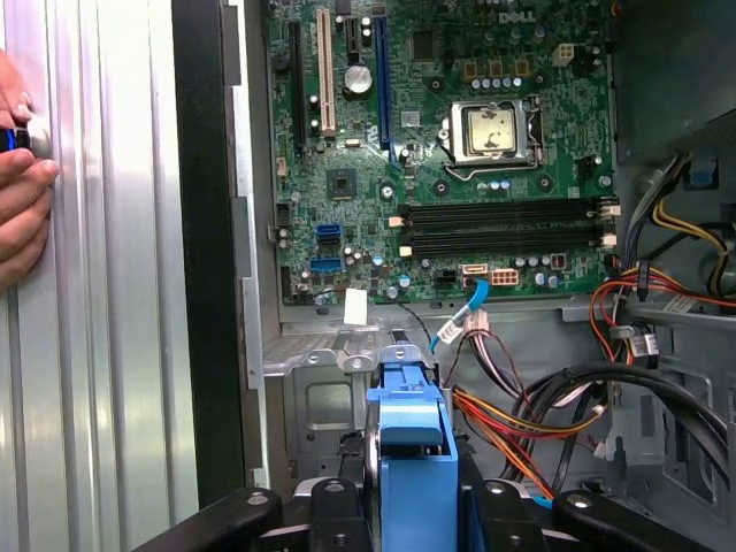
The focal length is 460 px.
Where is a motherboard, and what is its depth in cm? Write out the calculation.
Pixel: (445, 160)
Opposite edges: (274, 153), (612, 140)
Apparent size = sqrt((612 - 274)**2 + (153 - 140)**2) = 338 px
Real size ~ 24.5 cm
Distance from the camera = focal length * real size / apparent size = 460 * 24.5 / 338 = 33.3 cm
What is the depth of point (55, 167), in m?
0.34
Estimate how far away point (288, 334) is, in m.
0.34
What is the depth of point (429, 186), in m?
0.33
